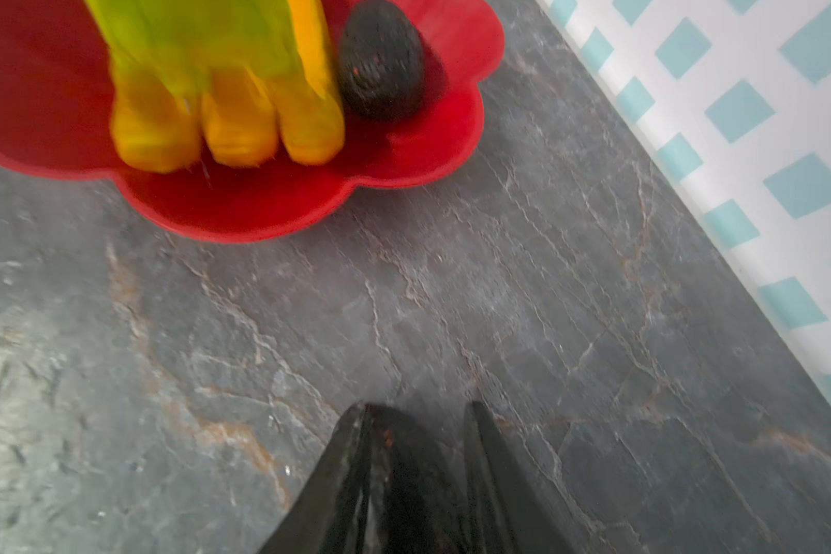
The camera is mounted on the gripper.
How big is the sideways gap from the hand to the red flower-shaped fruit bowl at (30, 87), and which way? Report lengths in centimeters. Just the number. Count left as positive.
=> 15.9
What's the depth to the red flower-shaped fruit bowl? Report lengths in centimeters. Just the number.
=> 14.4
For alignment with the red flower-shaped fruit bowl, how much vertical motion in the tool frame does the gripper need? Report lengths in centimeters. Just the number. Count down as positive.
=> -7.2
